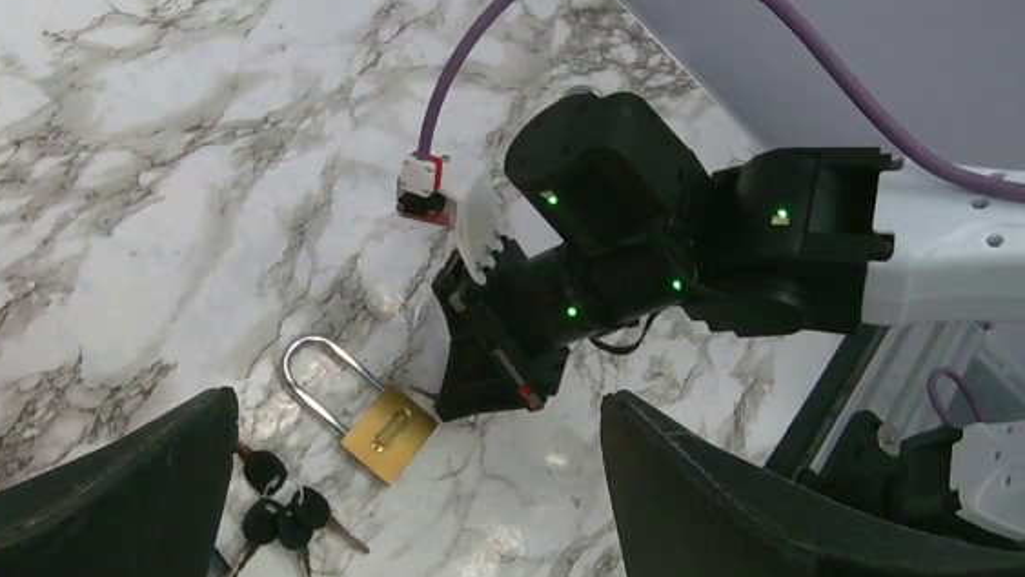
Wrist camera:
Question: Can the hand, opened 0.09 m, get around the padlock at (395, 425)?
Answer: yes

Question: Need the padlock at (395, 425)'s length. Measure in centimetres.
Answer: 11.4 cm

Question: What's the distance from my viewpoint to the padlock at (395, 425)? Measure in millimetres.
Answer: 488 mm

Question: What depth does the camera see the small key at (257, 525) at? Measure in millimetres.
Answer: 442 mm

